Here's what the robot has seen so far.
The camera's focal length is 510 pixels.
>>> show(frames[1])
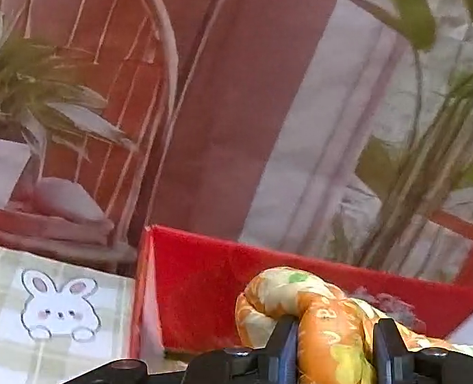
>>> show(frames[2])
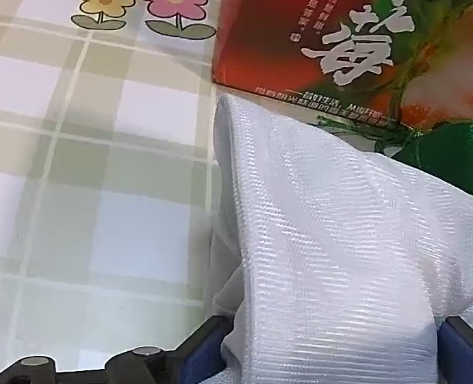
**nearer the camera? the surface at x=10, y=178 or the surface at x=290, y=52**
the surface at x=10, y=178

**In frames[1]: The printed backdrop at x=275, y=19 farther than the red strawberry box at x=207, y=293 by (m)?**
~0.095 meters

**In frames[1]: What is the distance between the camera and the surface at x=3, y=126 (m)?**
~0.501 meters

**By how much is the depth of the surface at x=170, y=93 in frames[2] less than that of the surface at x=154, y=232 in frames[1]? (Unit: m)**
0.116 meters

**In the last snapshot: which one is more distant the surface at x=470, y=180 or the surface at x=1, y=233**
the surface at x=470, y=180

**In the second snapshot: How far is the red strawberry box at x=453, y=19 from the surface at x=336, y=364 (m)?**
~0.154 meters

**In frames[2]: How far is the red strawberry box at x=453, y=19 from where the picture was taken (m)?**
~0.189 meters

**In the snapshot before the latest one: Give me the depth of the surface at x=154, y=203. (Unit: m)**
~0.545 meters

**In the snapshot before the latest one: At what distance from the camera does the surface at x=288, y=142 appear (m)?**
~0.512 meters

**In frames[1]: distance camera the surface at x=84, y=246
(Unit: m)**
~0.567 meters

